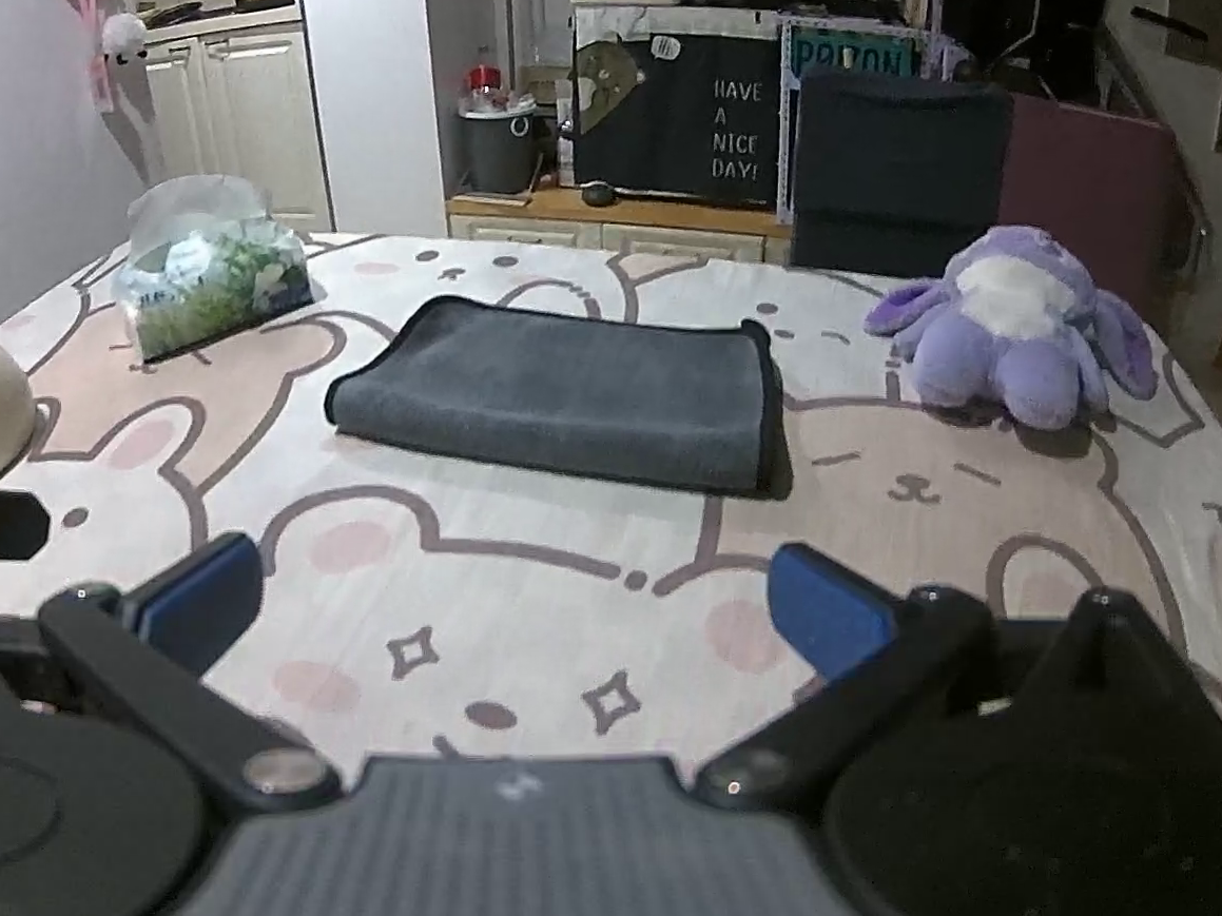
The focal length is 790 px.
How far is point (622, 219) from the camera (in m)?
2.298
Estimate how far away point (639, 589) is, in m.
0.405
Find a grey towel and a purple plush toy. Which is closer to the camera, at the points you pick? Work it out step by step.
Grey towel: at (526, 388), depth ≈ 56.3 cm
Purple plush toy: at (1019, 327), depth ≈ 48.3 cm
Compare the depths: 48.3 < 56.3
Closer: purple plush toy
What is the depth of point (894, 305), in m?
0.629
